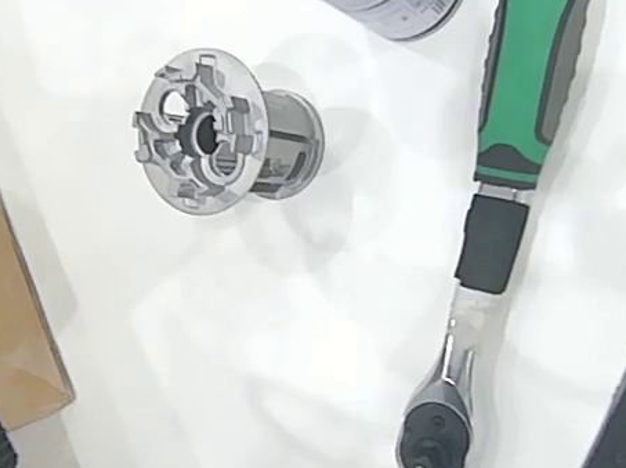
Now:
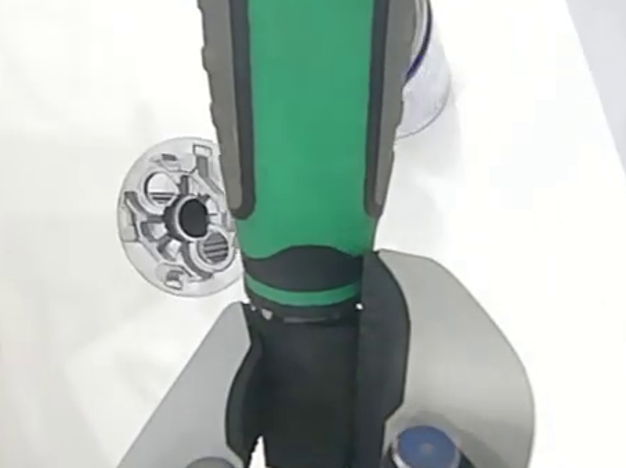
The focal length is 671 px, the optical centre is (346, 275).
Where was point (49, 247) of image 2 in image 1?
[112, 203]
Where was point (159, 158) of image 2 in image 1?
[164, 71]
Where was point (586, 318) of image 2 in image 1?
out of view
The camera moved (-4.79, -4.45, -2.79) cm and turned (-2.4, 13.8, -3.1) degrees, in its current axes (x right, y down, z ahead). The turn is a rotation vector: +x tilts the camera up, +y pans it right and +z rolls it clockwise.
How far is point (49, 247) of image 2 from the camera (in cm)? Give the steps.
In image 1: (112, 203)
Lens distortion: small
With the camera's turn undone = (112, 203) rotated by (2.4, -13.8, 3.1) degrees = (-86, 144)
Parallax in x = -86 - 49 = -135 px
Pixels from centre = -86 - 346 = -432 px
Depth = (focal length * move right - pixels from centre * move ahead) / parallax = (671 * (-4.79) - (-432) * (-2.79)) / (-135) = (-3214.09 - 1205.28) / (-135) = -4419.37 / (-135) = 32.7 cm
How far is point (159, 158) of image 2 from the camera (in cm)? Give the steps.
In image 1: (164, 71)
Lens distortion: small
With the camera's turn undone = (164, 71) rotated by (2.4, -13.8, 3.1) degrees = (-16, 2)
Parallax in x = -16 - 159 = -175 px
Pixels from centre = -16 - 346 = -362 px
Depth = (focal length * move right - pixels from centre * move ahead) / parallax = (671 * (-4.79) - (-362) * (-2.79)) / (-175) = (-3214.09 - 1009.98) / (-175) = -4224.07 / (-175) = 24.1 cm
